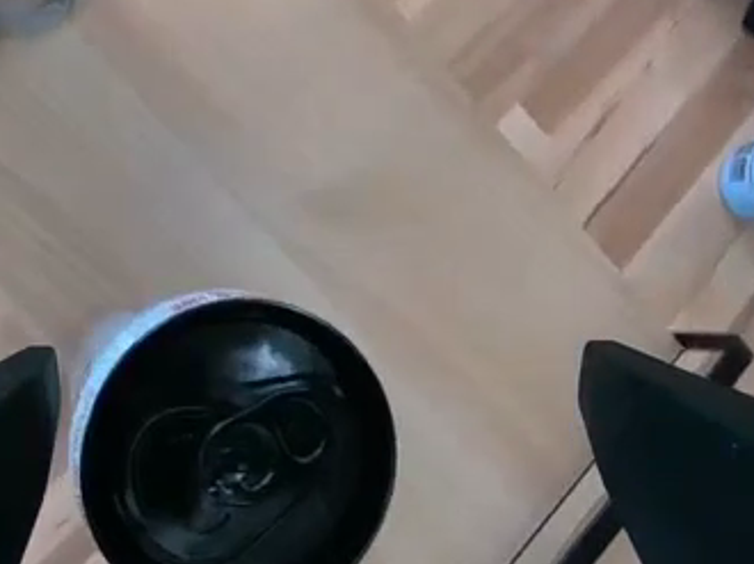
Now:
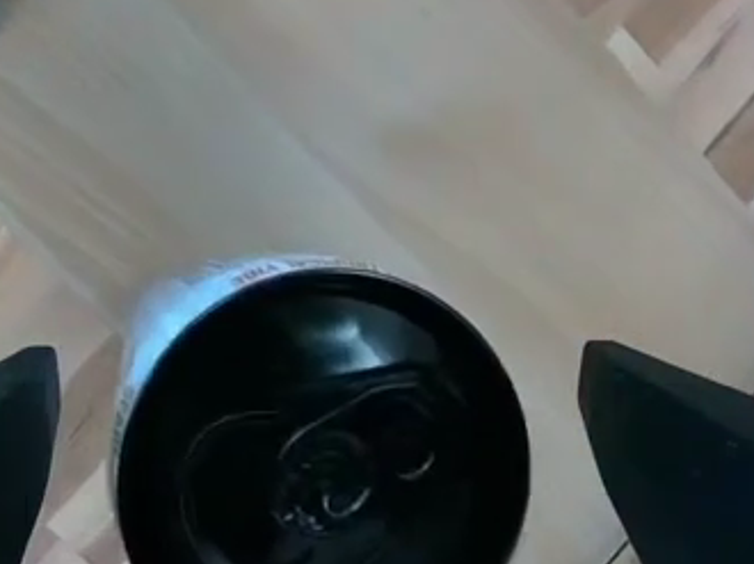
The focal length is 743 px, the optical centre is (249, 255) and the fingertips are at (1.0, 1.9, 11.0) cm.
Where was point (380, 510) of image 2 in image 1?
[283, 485]
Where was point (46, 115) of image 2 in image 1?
[6, 168]
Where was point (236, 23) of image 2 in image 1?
[178, 94]
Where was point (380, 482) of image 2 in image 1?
[283, 464]
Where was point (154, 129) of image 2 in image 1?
[103, 182]
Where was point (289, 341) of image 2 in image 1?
[214, 355]
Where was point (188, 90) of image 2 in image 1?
[134, 150]
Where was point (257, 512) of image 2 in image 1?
[187, 488]
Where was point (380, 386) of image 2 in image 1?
[282, 390]
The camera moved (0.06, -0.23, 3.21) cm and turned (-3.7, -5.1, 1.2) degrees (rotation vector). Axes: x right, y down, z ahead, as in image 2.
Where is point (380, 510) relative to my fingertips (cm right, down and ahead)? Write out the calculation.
In image 1: (283, 485)
Lens distortion: small
With the camera's turn undone = (283, 485) rotated by (3.7, 5.1, -1.2) degrees = (353, 434)
Disparity in y = 434 - 510 = -76 px
Pixels from centre = 434 - 255 = 179 px
Depth = (focal length × move down - pixels from centre × move ahead) / disparity = (743 × (-0.23) - 179 × 3.21) / (-76) = (-170.89 - 574.59) / (-76) = -745.48 / (-76) = 9.8 cm
Right of the camera = (x - centre x) × depth / focal length = (380 - 249) × 9.8 / 743 = 1.7 cm
Down from the camera = (y - centre y) × depth / focal length = (510 - 255) × 9.8 / 743 = 3.4 cm
From the fingertips = (right, down, depth) - fingertips = (1.7, 3.4, 9.8) - (1.0, 1.9, 11.0) = (0.7, 1.5, -1.2) cm
Between the fingers? maybe
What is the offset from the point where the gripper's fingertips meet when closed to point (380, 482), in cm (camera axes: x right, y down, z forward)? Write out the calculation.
In image 1: (283, 464)
Lens distortion: small
With the camera's turn undone = (283, 464) rotated by (3.7, 5.1, -1.2) degrees = (353, 413)
Disparity in y = 413 - 482 = -69 px
Pixels from centre = 413 - 255 = 158 px
Depth = (focal length × move down - pixels from centre × move ahead) / disparity = (743 × (-0.23) - 158 × 3.21) / (-69) = (-170.89 - 507.18) / (-69) = -678.07 / (-69) = 9.8 cm
Right of the camera = (x - centre x) × depth / focal length = (380 - 249) × 9.8 / 743 = 1.7 cm
Down from the camera = (y - centre y) × depth / focal length = (482 - 255) × 9.8 / 743 = 3.0 cm
From the fingertips = (right, down, depth) - fingertips = (1.7, 3.0, 9.8) - (1.0, 1.9, 11.0) = (0.7, 1.1, -1.2) cm
Between the fingers? yes
